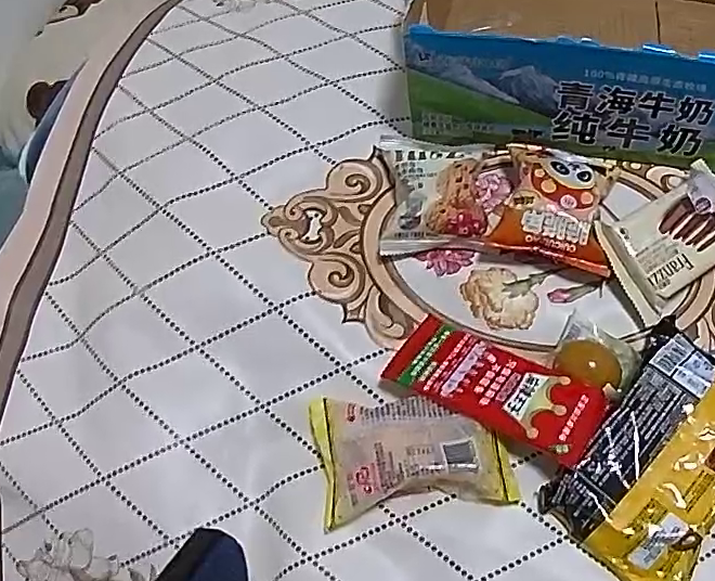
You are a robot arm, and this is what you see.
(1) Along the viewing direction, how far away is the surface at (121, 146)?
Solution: 49.3 cm
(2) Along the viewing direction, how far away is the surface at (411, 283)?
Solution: 42.1 cm
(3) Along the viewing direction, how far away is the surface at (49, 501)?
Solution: 40.3 cm
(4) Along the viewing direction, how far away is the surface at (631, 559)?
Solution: 31.4 cm
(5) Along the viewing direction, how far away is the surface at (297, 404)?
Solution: 40.0 cm
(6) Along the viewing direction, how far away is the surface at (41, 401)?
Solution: 42.3 cm
